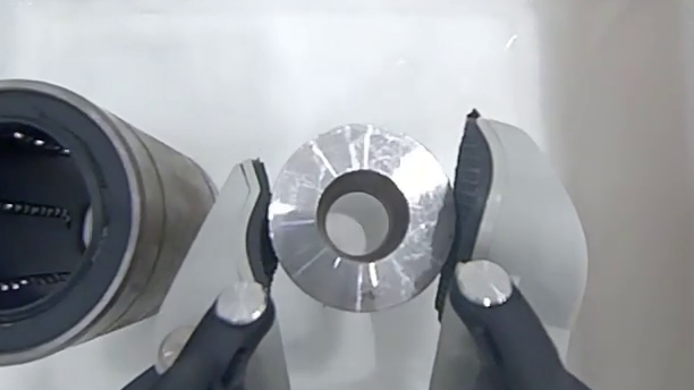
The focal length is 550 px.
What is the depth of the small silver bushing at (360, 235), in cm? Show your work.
Physical size ≈ 3.9 cm
Opposite edges: (360, 124), (360, 312)
Size in pixels = 312 - 124 = 188 px
Depth = focal length * physical size / size in pixels = 550 * 3.9 / 188 = 11.4 cm
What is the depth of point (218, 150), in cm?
16.8
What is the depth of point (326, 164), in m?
0.114
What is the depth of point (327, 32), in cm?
17.5
